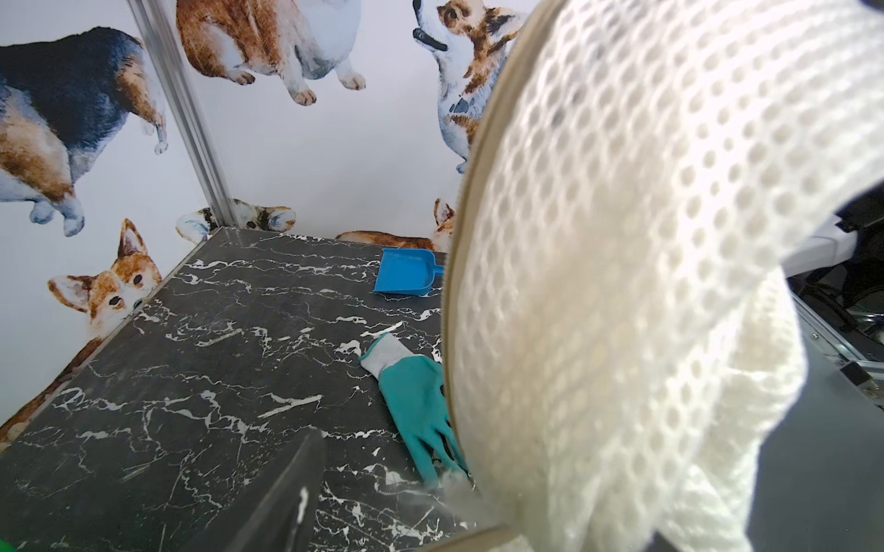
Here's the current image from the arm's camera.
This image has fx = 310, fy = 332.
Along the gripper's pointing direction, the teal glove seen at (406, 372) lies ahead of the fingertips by 28.1cm.
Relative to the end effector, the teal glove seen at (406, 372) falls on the left.
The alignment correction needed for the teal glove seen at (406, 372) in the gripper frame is 3.7cm to the left and 24.5cm down.
